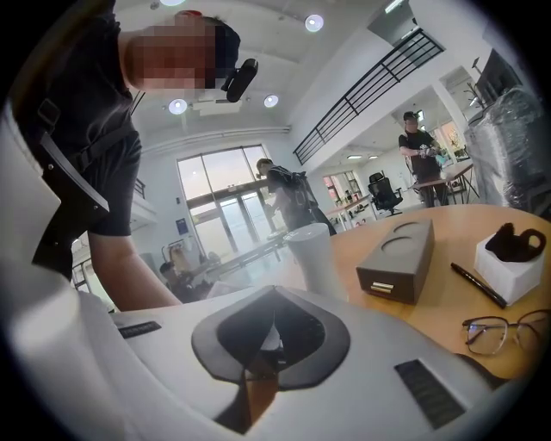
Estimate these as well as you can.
Operator: Would you say point [357, 186] is behind point [302, 107], depth-wise, from the camera's view?
Robot: yes
Operator: What depth would a depth sensor at the camera report for point [186, 136]?
Robot: 4.54 meters
Operator: Seen from the camera, which is farther off, point [211, 229] or point [254, 114]?
Robot: point [254, 114]
Operator: Point [212, 121] is how far from the camera?
Robot: 5.17 meters
Operator: What's the camera depth reading for point [212, 251]?
Robot: 5.13 meters
Operator: Calculate the distance from point [212, 121] to point [212, 251].
Robot: 6.25 meters
